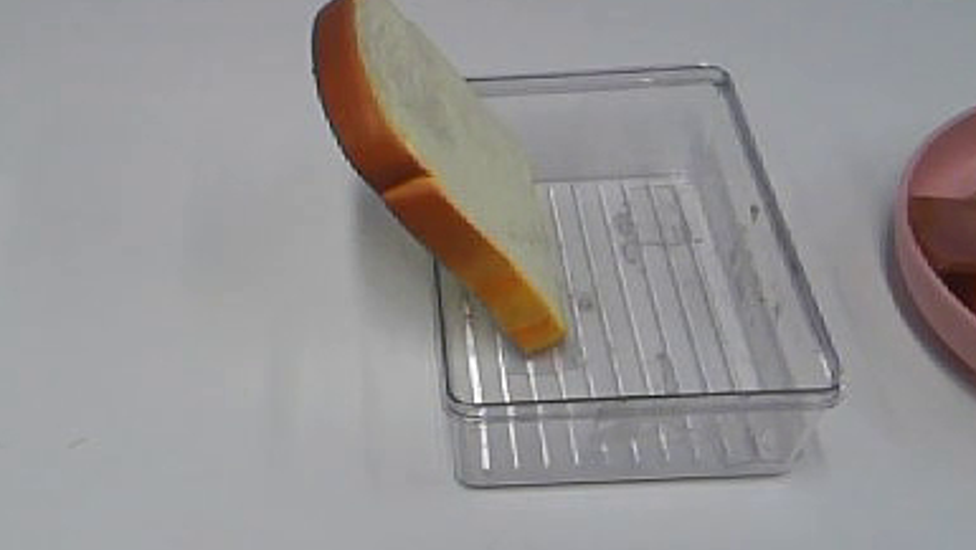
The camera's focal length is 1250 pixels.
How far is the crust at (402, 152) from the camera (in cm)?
46.0
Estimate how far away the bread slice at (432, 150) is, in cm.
48.5
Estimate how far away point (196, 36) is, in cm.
65.6
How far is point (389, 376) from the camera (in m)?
0.493
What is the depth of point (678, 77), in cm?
53.2
